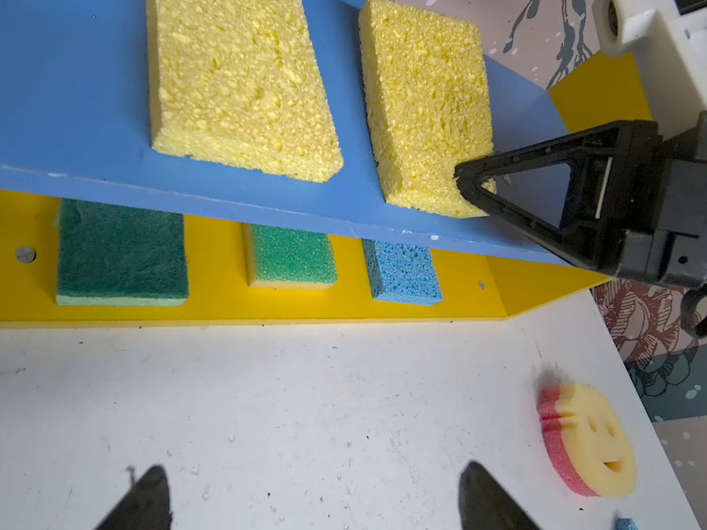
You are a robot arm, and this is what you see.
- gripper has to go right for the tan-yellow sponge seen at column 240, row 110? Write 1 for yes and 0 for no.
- 0
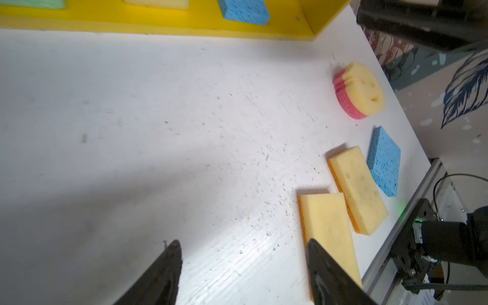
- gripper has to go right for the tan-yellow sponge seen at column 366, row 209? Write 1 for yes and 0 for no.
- 1
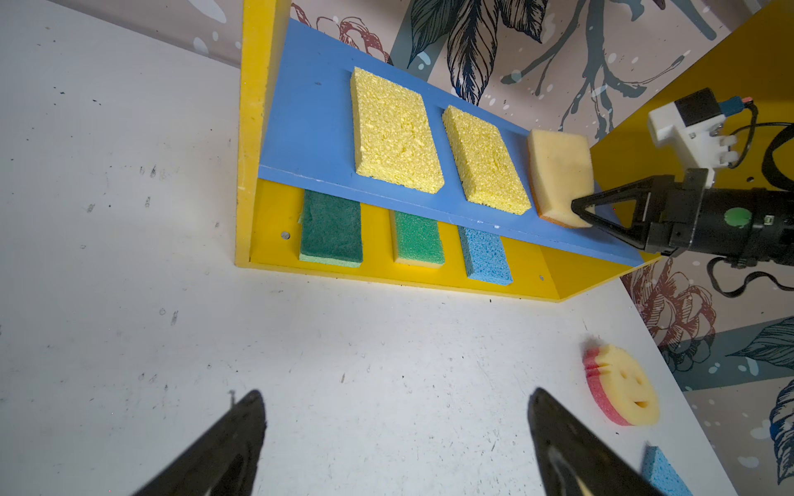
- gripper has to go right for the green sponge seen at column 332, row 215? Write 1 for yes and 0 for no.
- 0
